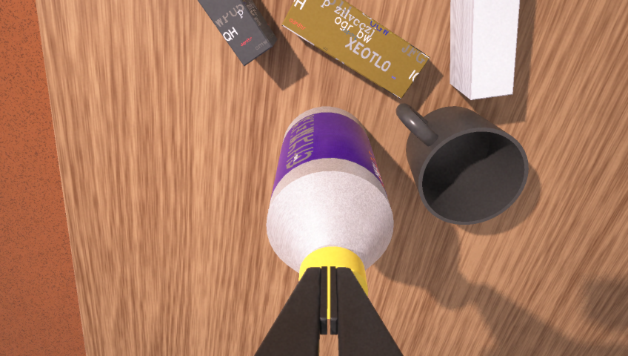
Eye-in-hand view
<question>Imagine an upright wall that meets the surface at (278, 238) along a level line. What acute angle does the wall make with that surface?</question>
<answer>33°</answer>
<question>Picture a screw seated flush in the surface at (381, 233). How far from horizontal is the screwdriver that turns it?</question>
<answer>33°</answer>
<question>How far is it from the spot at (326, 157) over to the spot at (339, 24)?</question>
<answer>94 millimeters</answer>
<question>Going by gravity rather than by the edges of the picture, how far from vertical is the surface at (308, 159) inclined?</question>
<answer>0°</answer>
